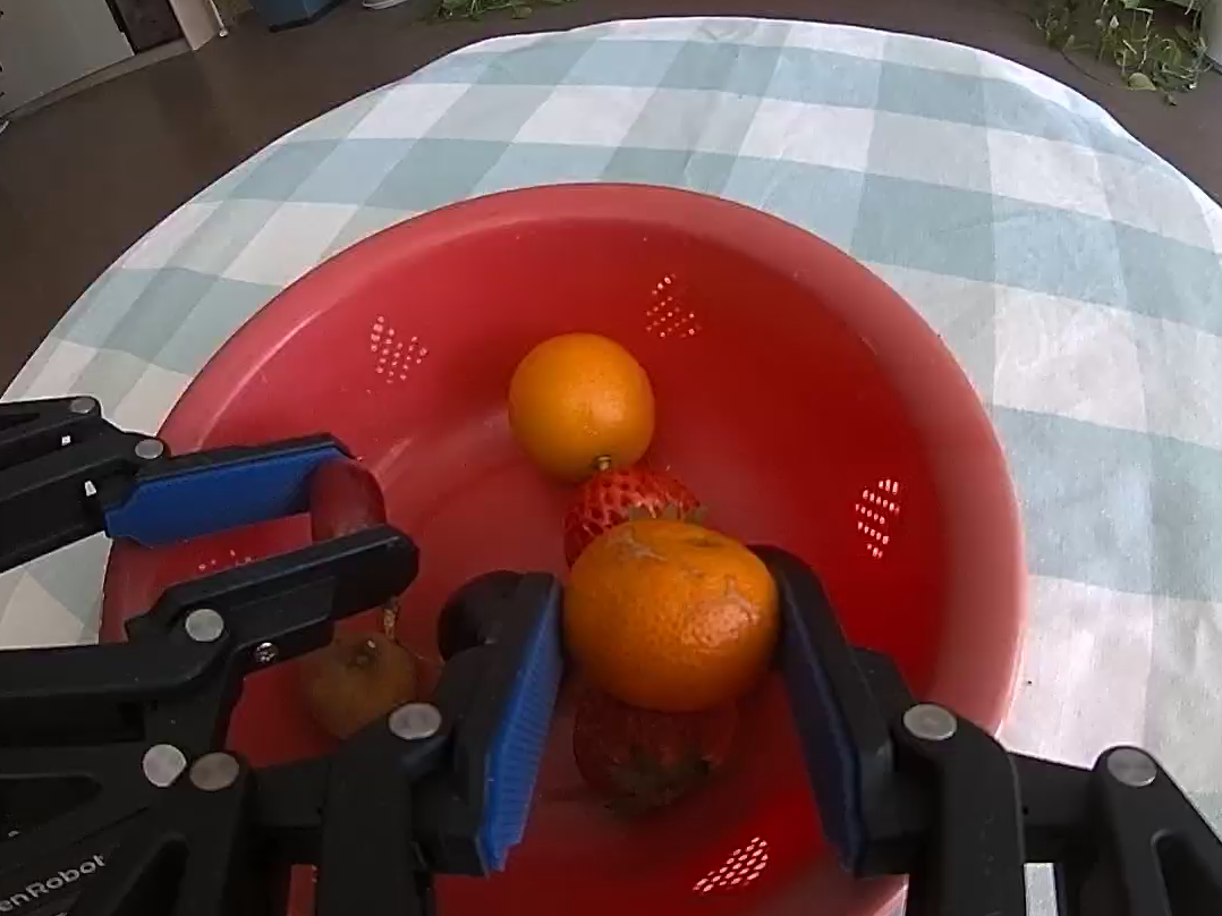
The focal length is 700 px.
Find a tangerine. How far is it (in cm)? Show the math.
Pixel: (668, 603)
Opposite edges: (563, 616), (778, 616)
Size in the image = 778 - 563 = 215 px
Physical size ≈ 3.6 cm
Depth = focal length * physical size / size in the image = 700 * 3.6 / 215 = 11.7 cm
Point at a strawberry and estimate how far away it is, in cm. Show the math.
Pixel: (618, 497)
Opposite edges: (563, 525), (682, 483)
Size in the image = sqrt((682 - 563)^2 + (525 - 483)^2) = 126 px
Physical size ≈ 2.8 cm
Depth = focal length * physical size / size in the image = 700 * 2.8 / 126 = 15.6 cm
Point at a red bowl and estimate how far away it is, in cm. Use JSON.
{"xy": [825, 430], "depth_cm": 16.1}
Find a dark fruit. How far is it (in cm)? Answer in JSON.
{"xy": [637, 757], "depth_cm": 12.1}
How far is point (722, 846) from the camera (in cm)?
11.3
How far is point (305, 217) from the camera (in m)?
0.291
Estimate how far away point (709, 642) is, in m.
0.107
